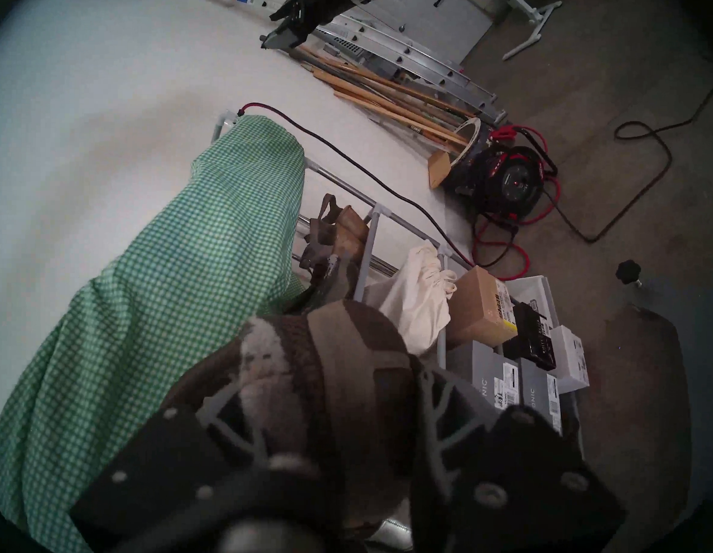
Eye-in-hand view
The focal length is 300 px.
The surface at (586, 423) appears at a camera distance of 25.3 inches.
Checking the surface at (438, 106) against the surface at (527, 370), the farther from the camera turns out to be the surface at (438, 106).
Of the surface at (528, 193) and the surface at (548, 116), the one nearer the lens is the surface at (528, 193).
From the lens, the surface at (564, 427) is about 24.4 inches away.
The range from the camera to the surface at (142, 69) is 34.8 inches.
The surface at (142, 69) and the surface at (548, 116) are 72.6 inches apart.
